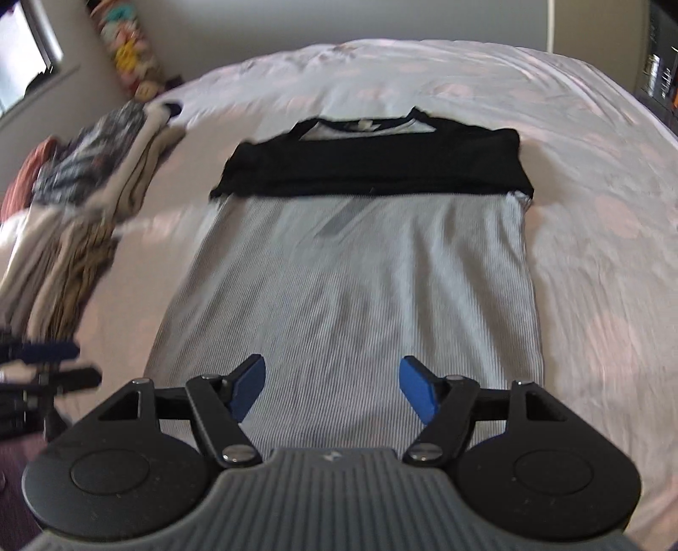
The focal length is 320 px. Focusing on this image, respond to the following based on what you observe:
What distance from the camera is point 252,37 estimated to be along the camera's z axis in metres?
1.355

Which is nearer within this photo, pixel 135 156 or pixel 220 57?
pixel 135 156

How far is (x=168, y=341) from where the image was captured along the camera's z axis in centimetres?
27.6

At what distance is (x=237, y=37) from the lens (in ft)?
4.448

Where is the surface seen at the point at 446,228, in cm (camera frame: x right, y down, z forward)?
(10.8, -5.5, 28.8)

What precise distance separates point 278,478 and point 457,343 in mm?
203

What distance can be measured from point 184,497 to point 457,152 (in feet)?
1.291

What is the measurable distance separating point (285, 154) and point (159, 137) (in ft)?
0.997

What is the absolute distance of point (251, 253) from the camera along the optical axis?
32.1 centimetres

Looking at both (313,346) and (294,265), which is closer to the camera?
(313,346)

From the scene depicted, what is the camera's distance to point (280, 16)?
4.073 ft

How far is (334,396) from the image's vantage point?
0.221 meters

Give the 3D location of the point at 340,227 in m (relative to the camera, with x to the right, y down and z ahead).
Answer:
(0.006, -0.059, 0.317)

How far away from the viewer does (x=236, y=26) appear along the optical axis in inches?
50.89

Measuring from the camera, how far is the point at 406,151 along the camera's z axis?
0.359 m

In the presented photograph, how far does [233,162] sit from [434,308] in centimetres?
33.3

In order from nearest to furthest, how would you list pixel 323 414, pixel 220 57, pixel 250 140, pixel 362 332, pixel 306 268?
pixel 323 414, pixel 362 332, pixel 306 268, pixel 250 140, pixel 220 57

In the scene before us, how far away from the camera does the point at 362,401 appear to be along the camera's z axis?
8.43 inches

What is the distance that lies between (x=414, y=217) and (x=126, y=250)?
38.3 centimetres

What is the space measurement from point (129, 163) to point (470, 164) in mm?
517

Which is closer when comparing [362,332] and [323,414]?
[323,414]

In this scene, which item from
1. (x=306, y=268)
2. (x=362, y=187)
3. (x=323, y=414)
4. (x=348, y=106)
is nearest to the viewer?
(x=323, y=414)

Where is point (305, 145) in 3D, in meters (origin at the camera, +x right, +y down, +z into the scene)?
(-0.039, -0.191, 0.404)
